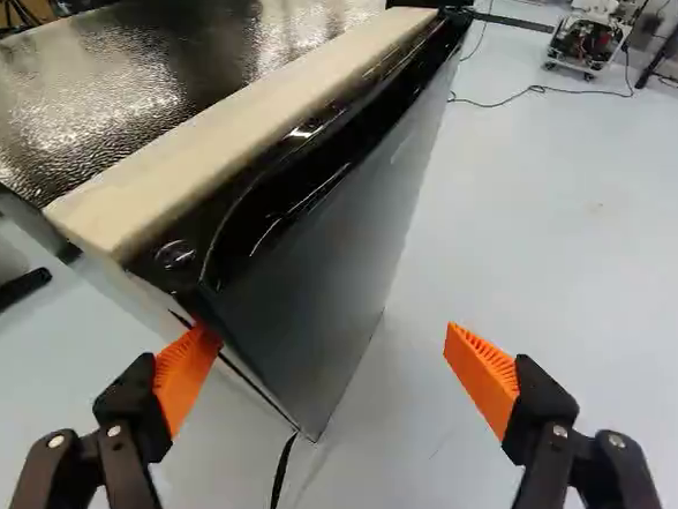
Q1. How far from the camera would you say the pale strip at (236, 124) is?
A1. 6.4 inches

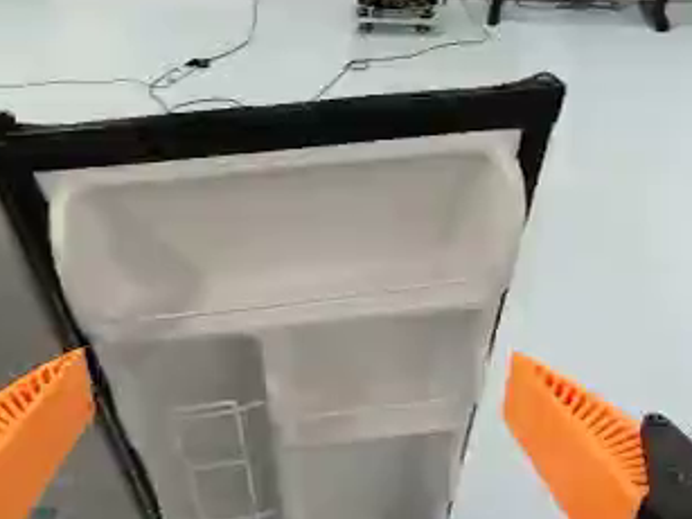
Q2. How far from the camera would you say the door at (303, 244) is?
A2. 19.4 inches

